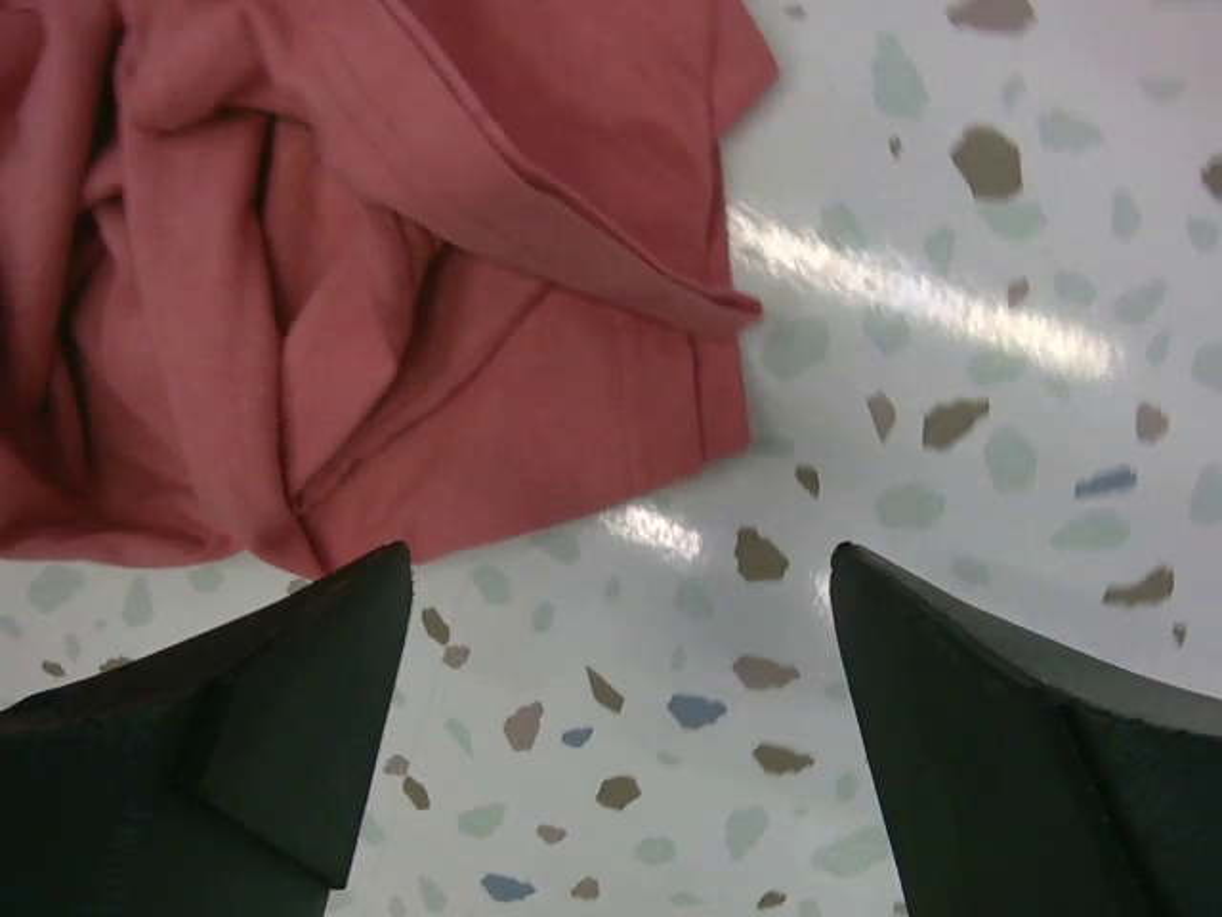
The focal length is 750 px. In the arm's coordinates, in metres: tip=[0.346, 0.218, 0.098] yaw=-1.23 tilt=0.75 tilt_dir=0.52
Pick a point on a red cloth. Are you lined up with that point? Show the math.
Red cloth: pixel (367, 272)
Where the gripper would land, going straight down: (669, 490)
Error right in the image ≈ -0.080 m
Error up in the image ≈ 0.064 m
Image right, in the arm's axes = (cos(yaw), sin(yaw)) = (cos(-1.23), sin(-1.23)) = (0.334, -0.942)
Image up, in the arm's axes = (-sin(yaw), cos(yaw)) = (0.942, 0.334)
Move = error right * image right + error up * image up = -0.080 * (0.334, -0.942) + 0.064 * (0.942, 0.334) = (0.034, 0.097) m
Target = tip + move = (0.346, 0.218) + (0.034, 0.097) = (0.380, 0.315) m
Distance to move = sqrt(0.034^2 + 0.097^2) = 0.103 m
Lined up (within 0.02 m)? 0.103 >= 0.02, so no
